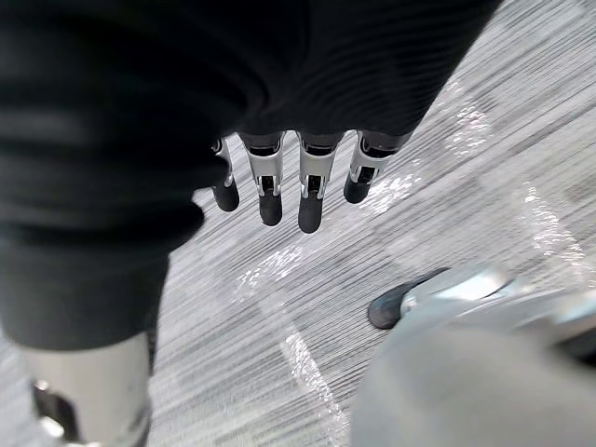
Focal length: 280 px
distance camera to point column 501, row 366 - 6.7 in.
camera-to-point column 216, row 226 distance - 26.8 in.
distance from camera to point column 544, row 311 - 7.4 in.
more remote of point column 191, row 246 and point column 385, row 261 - Point column 191, row 246.
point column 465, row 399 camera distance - 6.5 in.
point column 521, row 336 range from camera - 7.1 in.
